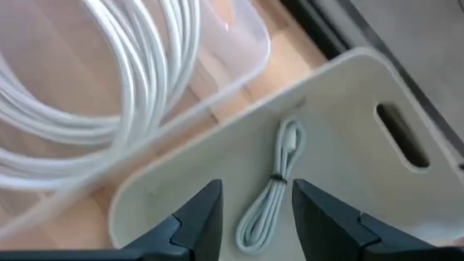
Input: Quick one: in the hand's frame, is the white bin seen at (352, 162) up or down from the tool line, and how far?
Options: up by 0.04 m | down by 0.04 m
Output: down by 0.04 m
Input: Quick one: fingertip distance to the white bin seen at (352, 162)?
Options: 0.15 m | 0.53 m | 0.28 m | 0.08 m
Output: 0.15 m
